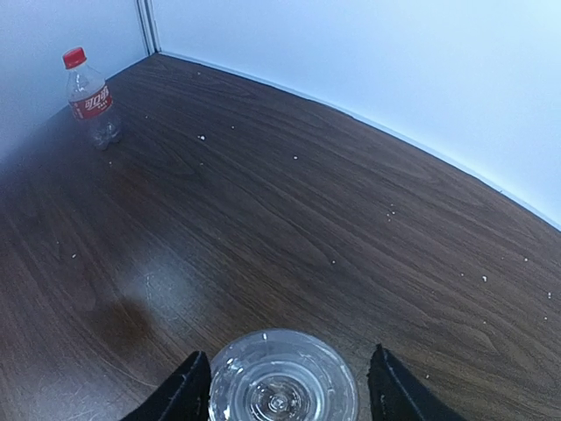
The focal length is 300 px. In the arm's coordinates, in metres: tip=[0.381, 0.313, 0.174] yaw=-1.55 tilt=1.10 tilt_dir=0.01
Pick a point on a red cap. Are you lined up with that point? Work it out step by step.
Red cap: pixel (74, 57)
Where the gripper would land if it went straight down: (286, 395)
Error right in the picture ≈ -0.267 m
Error up in the picture ≈ 0.315 m
Picture right, in the arm's axes = (cos(yaw), sin(yaw)) = (cos(-1.55), sin(-1.55)) = (0.021, -1.000)
Picture up, in the arm's axes = (-sin(yaw), cos(yaw)) = (1.000, 0.021)
Move = error right × picture right + error up × picture up = -0.267 × (0.021, -1.000) + 0.315 × (1.000, 0.021) = (0.309, 0.274) m
New position = tip + move = (0.381, 0.313) + (0.309, 0.274) = (0.690, 0.587) m
Distance to move = √(0.309² + 0.274²) = 0.413 m
Lined up (within 0.02 m)? 0.413 ≥ 0.02, so no
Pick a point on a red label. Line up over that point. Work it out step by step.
Red label: pixel (86, 109)
Where the gripper would land if it went straight down: (286, 395)
Error right in the picture ≈ -0.268 m
Error up in the picture ≈ 0.299 m
Picture right, in the arm's axes = (cos(yaw), sin(yaw)) = (cos(-1.55), sin(-1.55)) = (0.021, -1.000)
Picture up, in the arm's axes = (-sin(yaw), cos(yaw)) = (1.000, 0.021)
Move = error right × picture right + error up × picture up = -0.268 × (0.021, -1.000) + 0.299 × (1.000, 0.021) = (0.293, 0.274) m
New position = tip + move = (0.381, 0.313) + (0.293, 0.274) = (0.674, 0.587) m
Distance to move = √(0.293² + 0.274²) = 0.401 m
Lined up before the move (within 0.02 m)? 0.401 ≥ 0.02, so no
